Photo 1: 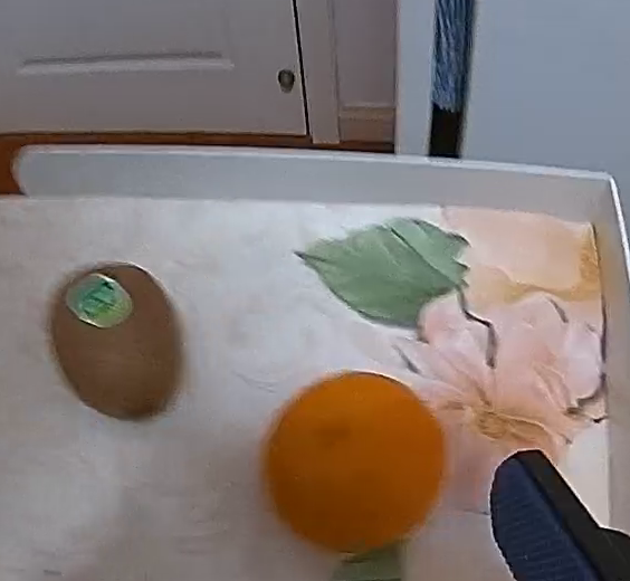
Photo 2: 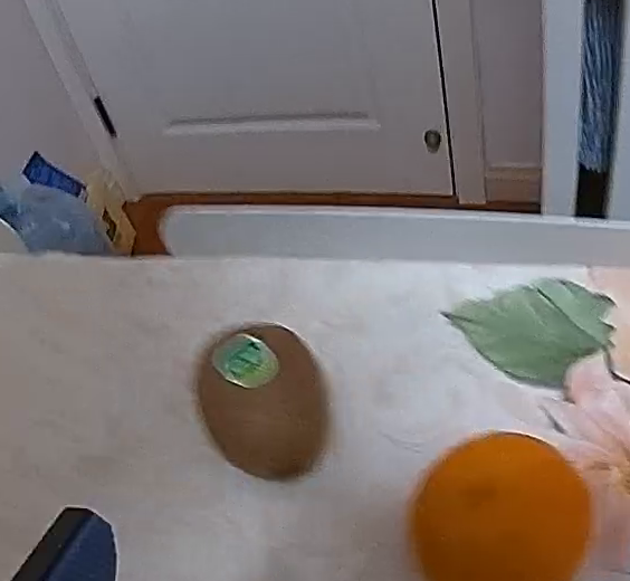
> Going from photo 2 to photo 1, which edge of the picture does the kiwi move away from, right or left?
right
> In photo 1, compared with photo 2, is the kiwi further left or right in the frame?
left
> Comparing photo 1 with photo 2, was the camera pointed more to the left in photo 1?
no
